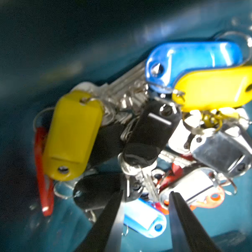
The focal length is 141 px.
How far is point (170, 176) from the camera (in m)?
0.102
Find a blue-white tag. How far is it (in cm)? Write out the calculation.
Position in the image: (146, 220)
Opposite edges: (136, 231), (152, 205)
Size in the image = √((152 - 136)² + (231 - 205)²) = 31 px
Actual size ≈ 2.3 cm
Distance = focal length · actual size / size in the image = 141 · 2.3 / 31 = 10.5 cm
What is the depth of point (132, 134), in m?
0.076
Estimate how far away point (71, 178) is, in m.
0.078
